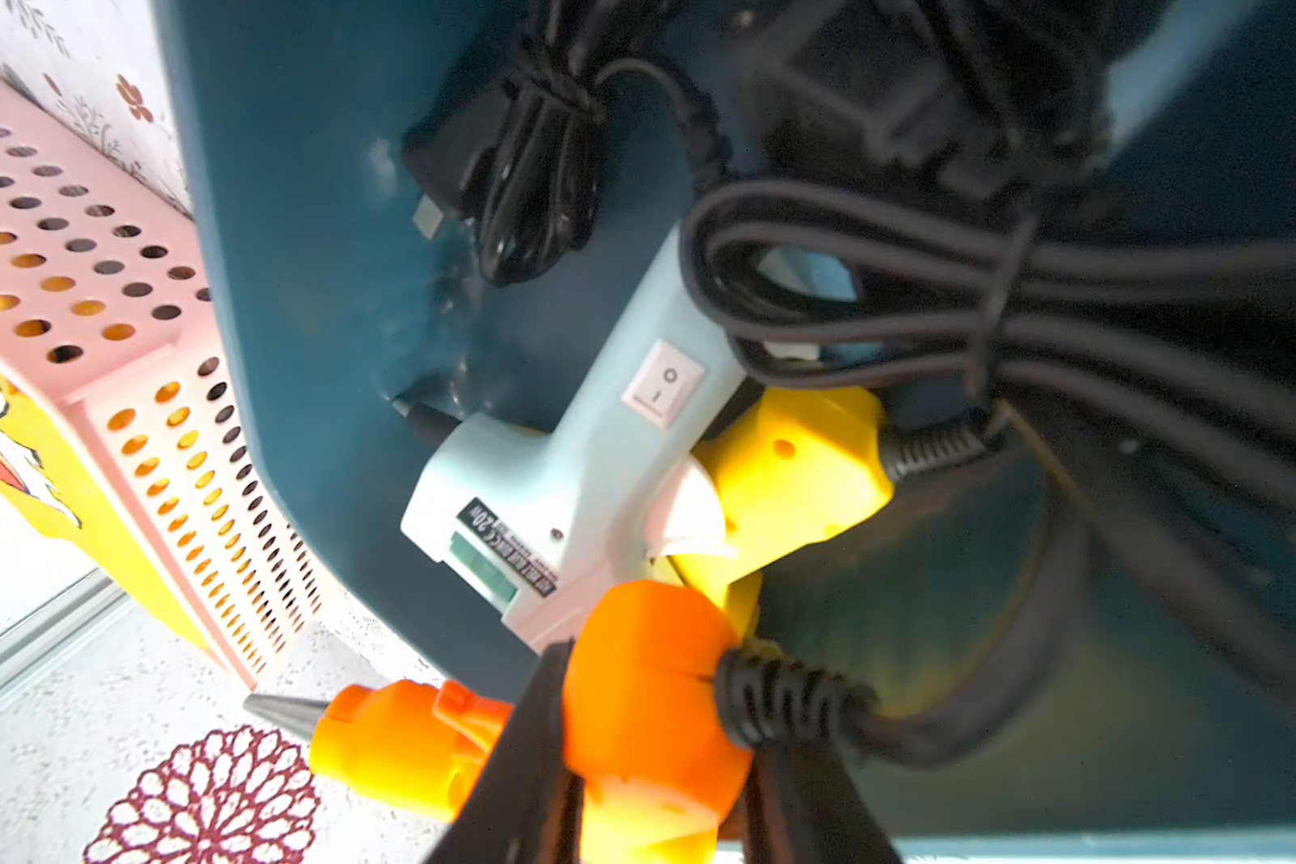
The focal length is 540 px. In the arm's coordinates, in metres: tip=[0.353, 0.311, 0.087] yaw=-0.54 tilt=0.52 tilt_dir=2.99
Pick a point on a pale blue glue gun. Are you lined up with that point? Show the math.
Pale blue glue gun: pixel (561, 498)
Where the gripper would land: (744, 514)
Offset right in the image ≈ -0.035 m
Offset up in the image ≈ 0.006 m
Image right, in the arm's axes = (cos(yaw), sin(yaw)) = (cos(-0.54), sin(-0.54)) = (0.858, -0.514)
Image up, in the arm's axes = (-sin(yaw), cos(yaw)) = (0.514, 0.858)
Move = offset right × image right + offset up × image up = -0.035 × (0.858, -0.514) + 0.006 × (0.514, 0.858) = (-0.027, 0.023) m
Goal = tip + move = (0.353, 0.311) + (-0.027, 0.023) = (0.326, 0.334) m
Length of the move = √((-0.027)² + 0.023²) = 0.035 m
Lined up (within 0.02 m)? 0.035 ≥ 0.02, so no
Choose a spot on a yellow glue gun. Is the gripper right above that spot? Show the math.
Yellow glue gun: pixel (796, 475)
Where the gripper would land: (744, 514)
Offset right in the image ≈ 0.008 m
Offset up in the image ≈ 0.013 m
Image right, in the arm's axes = (cos(yaw), sin(yaw)) = (cos(-0.54), sin(-0.54)) = (0.858, -0.514)
Image up, in the arm's axes = (-sin(yaw), cos(yaw)) = (0.514, 0.858)
Move = offset right × image right + offset up × image up = 0.008 × (0.858, -0.514) + 0.013 × (0.514, 0.858) = (0.014, 0.007) m
Goal = tip + move = (0.353, 0.311) + (0.014, 0.007) = (0.367, 0.318) m
Length of the move = √(0.014² + 0.007²) = 0.016 m
Lined up (within 0.02 m)? 0.016 < 0.02, so yes
